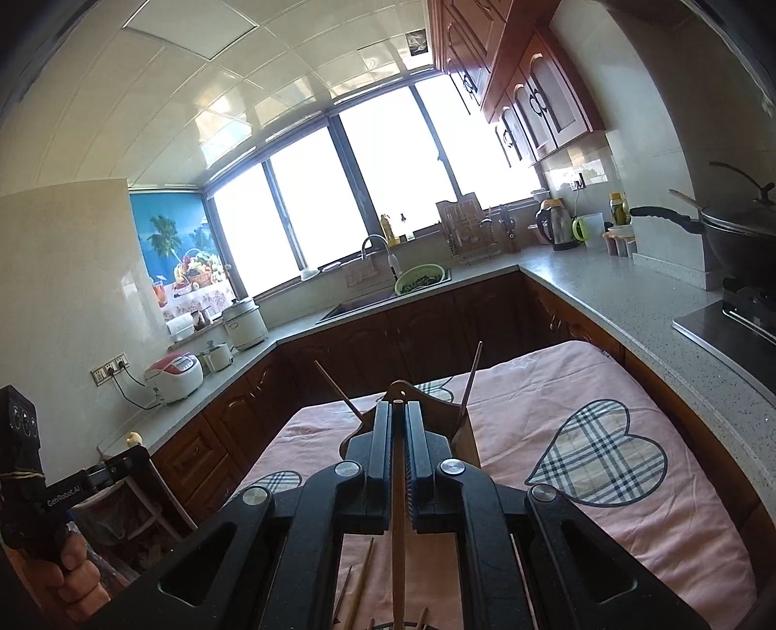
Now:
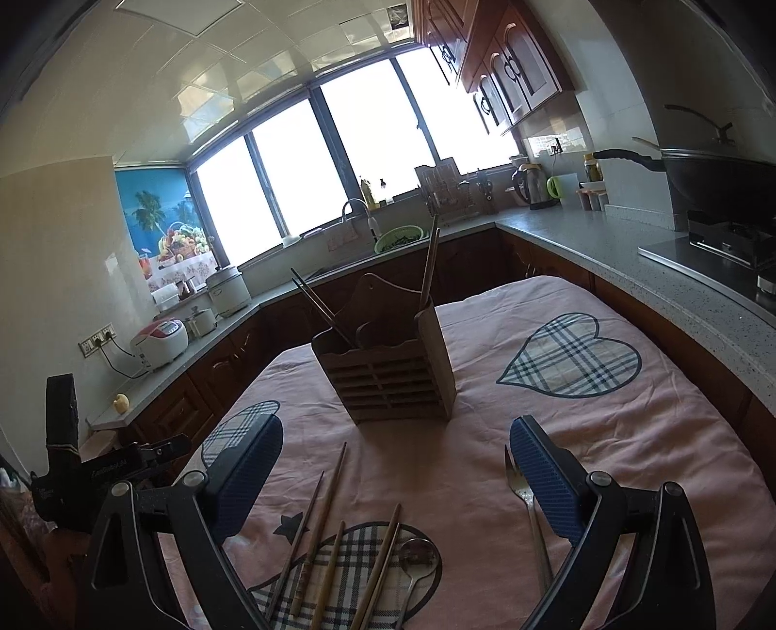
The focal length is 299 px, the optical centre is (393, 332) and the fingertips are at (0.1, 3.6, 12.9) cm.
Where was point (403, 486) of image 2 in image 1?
[430, 590]
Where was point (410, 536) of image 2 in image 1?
out of view
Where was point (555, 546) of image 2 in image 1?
out of view
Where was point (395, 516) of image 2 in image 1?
[422, 618]
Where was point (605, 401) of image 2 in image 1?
[628, 512]
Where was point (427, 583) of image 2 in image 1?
out of view
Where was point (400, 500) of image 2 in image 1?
[427, 604]
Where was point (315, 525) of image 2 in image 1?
[345, 618]
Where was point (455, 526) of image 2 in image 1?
out of view
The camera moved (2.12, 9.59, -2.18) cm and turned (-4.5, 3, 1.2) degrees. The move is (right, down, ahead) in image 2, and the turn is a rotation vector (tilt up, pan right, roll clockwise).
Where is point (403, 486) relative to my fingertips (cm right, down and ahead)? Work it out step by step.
Match in image 1: (430, 590)
Lens distortion: too large to triangulate
Estimated depth ≈ 26.2 cm
Right of the camera ≈ 0.9 cm
Down from the camera ≈ 14.9 cm
Offset = (right, down, depth) - fingertips = (0.9, 14.9, 26.2) - (0.1, 3.6, 12.9) = (0.8, 11.3, 13.3) cm
Between the fingers? no
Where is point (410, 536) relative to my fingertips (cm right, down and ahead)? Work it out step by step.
Match in image 1: out of view, so can't triangulate
Estimated depth ≈ 20.6 cm
Right of the camera ≈ 1.3 cm
Down from the camera ≈ 17.0 cm
Offset = (right, down, depth) - fingertips = (1.3, 17.0, 20.6) - (0.1, 3.6, 12.9) = (1.2, 13.4, 7.7) cm
Between the fingers? no
